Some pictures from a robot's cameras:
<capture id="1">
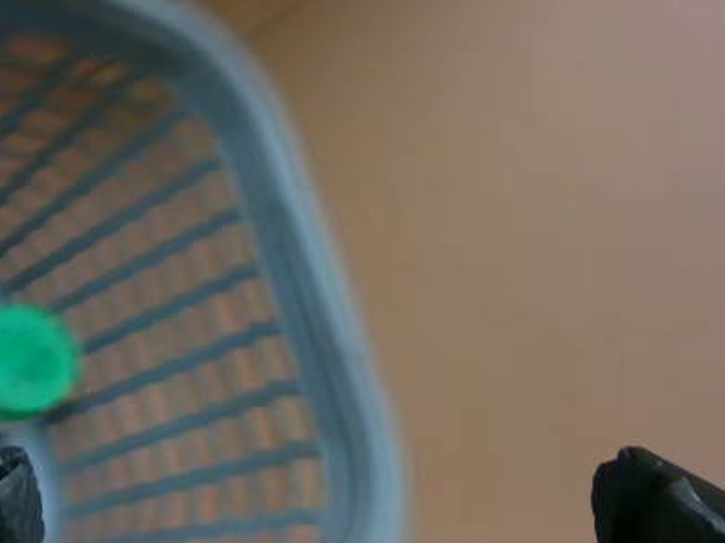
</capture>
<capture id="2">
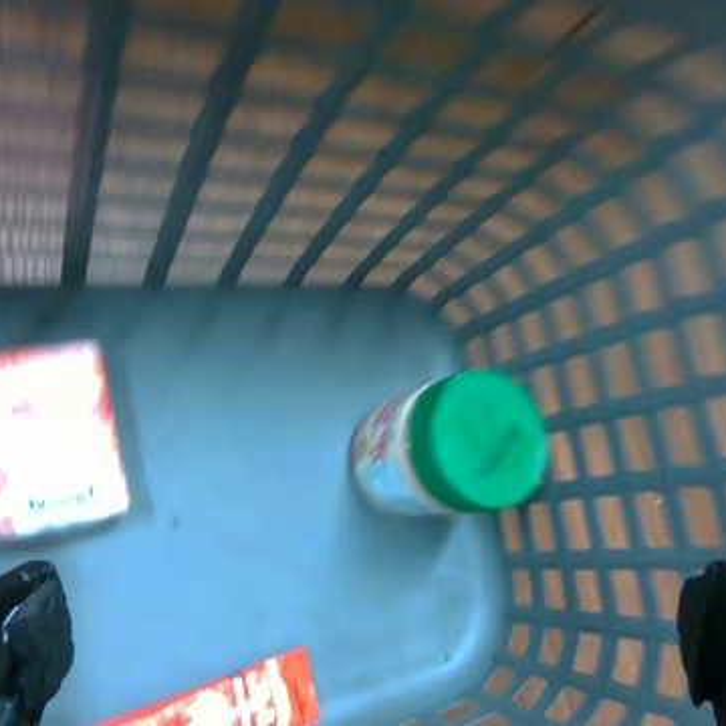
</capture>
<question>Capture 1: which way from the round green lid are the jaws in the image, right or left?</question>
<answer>right</answer>
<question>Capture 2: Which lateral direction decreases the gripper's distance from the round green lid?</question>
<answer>right</answer>
